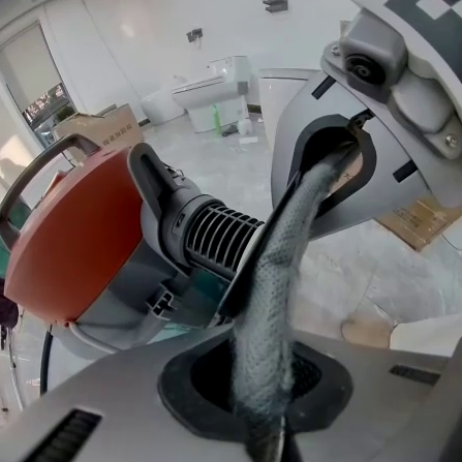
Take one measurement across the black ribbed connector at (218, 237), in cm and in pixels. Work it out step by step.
Physical span ~ 4.1 cm
Opposite edges: (202, 267), (234, 210)
Apparent span = sqrt((234 - 202)**2 + (267 - 210)**2) = 65 px
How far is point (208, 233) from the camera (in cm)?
9.3
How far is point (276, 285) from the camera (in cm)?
7.0
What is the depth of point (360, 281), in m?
0.445
